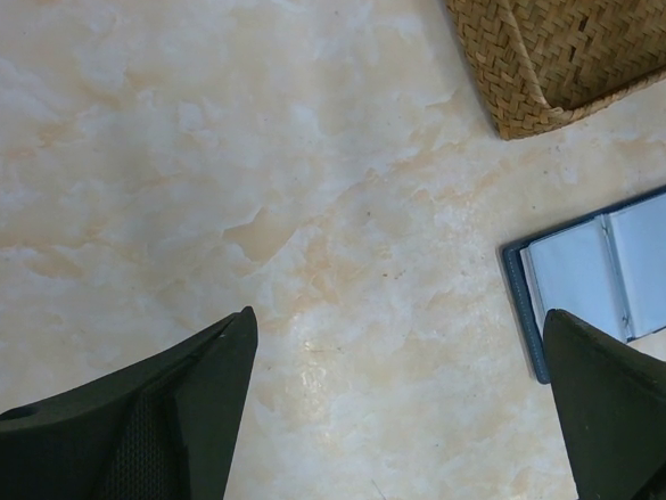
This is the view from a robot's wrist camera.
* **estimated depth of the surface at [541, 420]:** 34.1 centimetres.
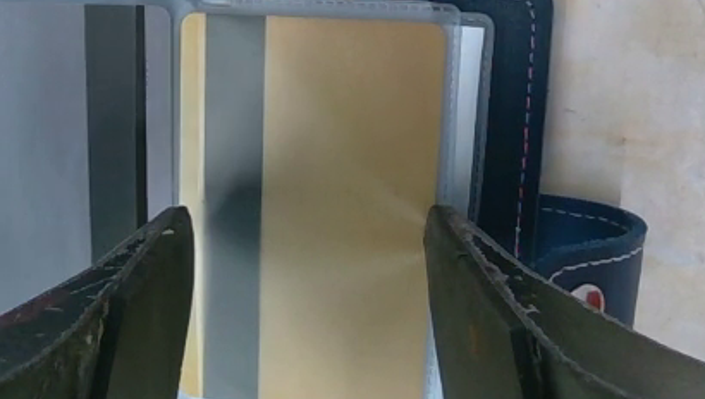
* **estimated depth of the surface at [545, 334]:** 8.8 centimetres.
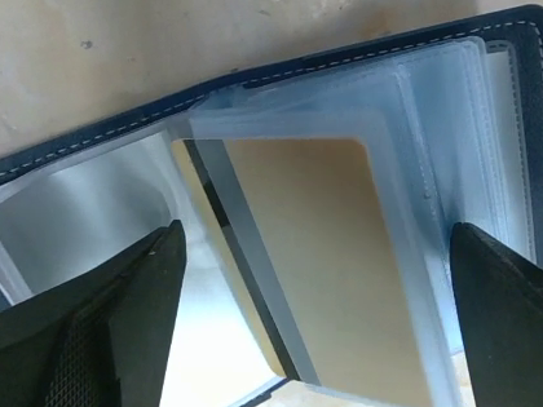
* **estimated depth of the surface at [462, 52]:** 12.2 centimetres.
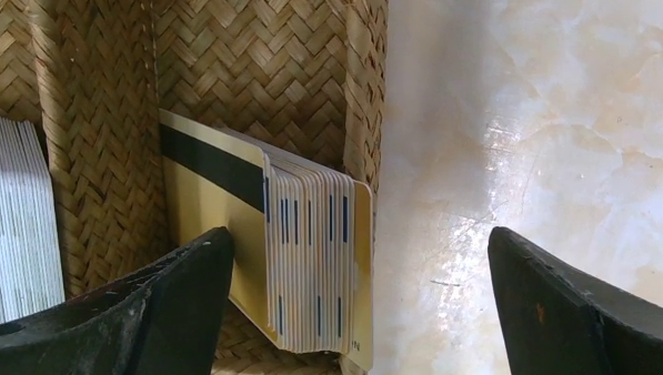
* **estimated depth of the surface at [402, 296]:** 20.1 centimetres.
